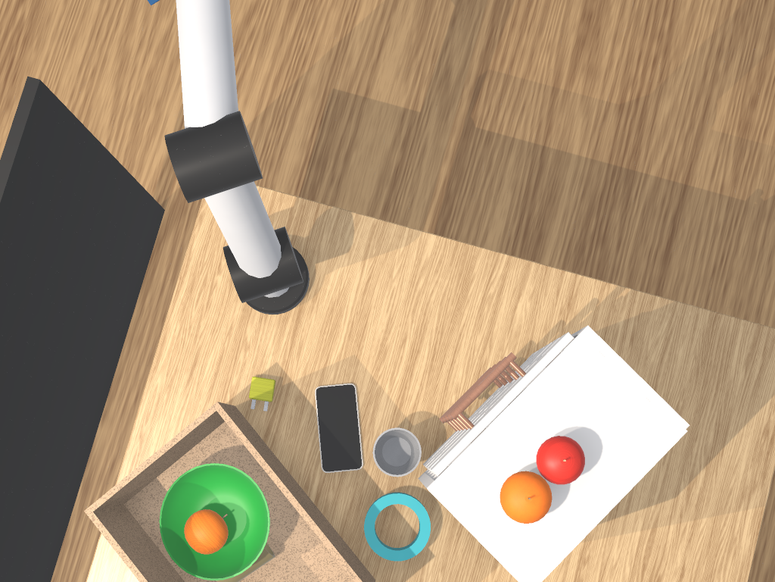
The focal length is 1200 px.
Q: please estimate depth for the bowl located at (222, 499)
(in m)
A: Roughly 1.99 metres.
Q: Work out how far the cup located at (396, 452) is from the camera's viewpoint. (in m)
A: Around 2.05 metres.
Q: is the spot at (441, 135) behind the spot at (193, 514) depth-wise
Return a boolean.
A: true
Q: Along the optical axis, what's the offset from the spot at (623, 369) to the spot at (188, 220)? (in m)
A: 1.19 metres behind.
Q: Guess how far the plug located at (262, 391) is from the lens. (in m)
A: Around 2.05 metres.
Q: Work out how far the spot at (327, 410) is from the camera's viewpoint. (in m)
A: Estimated at 2.06 metres.
